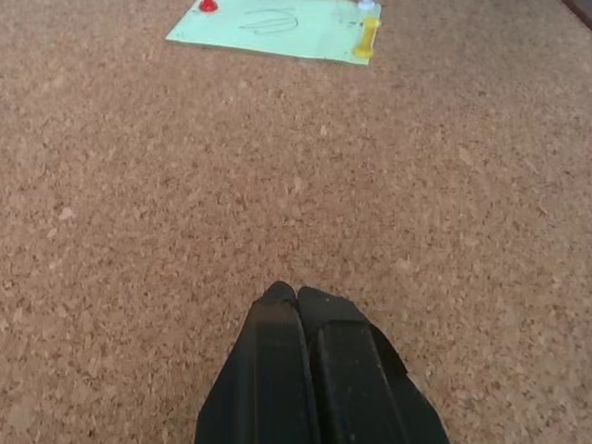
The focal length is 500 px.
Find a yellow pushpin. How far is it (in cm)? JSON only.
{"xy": [363, 50], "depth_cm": 17.6}
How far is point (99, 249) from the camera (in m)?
0.119
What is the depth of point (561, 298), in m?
0.108
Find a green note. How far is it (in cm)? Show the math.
Location: (258, 20)
Opposite edges: (188, 12), (363, 33)
Span in pixels = sqrt((363 - 188)^2 + (33 - 12)^2) = 176 px
Physical span ≈ 7.0 cm
Distance = focal length * physical span / span in pixels = 500 * 7.0 / 176 = 19.9 cm
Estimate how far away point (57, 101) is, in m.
0.159
